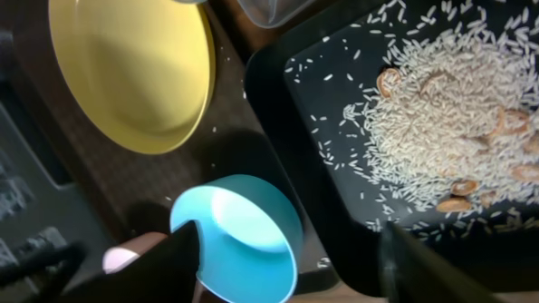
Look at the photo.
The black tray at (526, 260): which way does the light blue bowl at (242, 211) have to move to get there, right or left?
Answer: right
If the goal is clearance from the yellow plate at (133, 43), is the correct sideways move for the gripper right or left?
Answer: right
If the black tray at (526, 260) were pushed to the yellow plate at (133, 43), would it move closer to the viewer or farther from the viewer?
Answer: farther
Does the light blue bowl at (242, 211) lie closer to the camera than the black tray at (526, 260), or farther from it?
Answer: farther
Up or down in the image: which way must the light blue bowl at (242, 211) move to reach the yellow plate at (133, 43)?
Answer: up
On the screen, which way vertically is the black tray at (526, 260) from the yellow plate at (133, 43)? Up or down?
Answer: down
